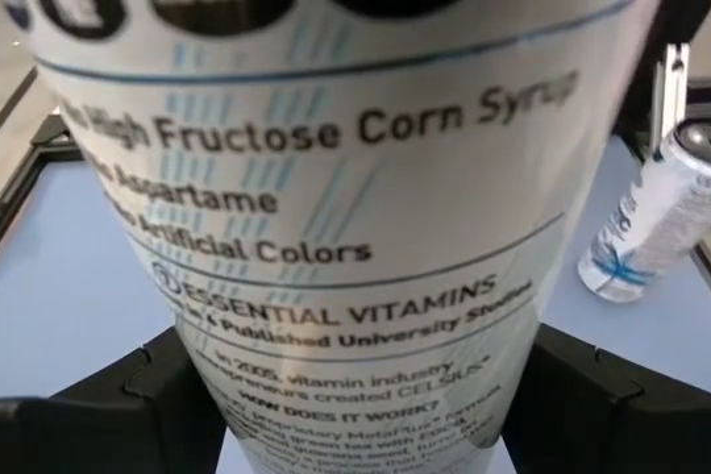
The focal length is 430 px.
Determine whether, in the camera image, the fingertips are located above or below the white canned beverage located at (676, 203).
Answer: below
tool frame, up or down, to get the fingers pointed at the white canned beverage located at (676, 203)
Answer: down
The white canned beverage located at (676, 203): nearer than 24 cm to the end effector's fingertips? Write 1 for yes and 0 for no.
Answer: 0
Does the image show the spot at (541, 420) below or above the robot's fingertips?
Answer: below
